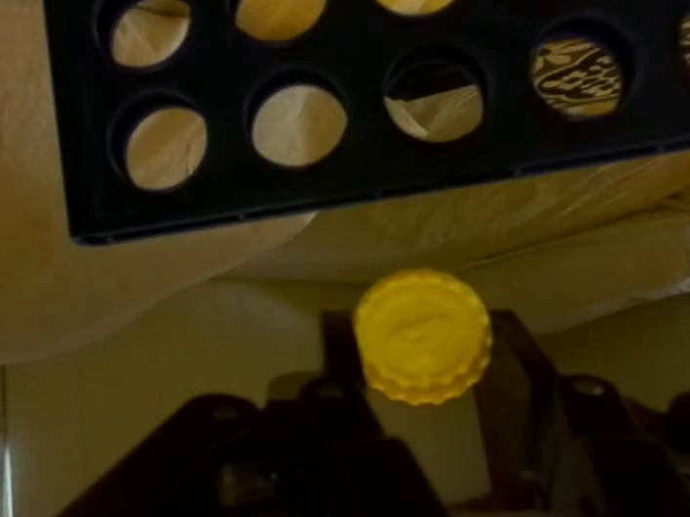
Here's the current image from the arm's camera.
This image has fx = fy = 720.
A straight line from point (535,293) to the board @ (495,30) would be 1280 millimeters long.
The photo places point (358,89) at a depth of 177 millimeters.
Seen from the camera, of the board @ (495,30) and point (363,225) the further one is point (363,225).
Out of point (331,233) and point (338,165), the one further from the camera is point (331,233).
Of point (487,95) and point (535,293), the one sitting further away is point (535,293).
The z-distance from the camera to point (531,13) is 176 millimeters.
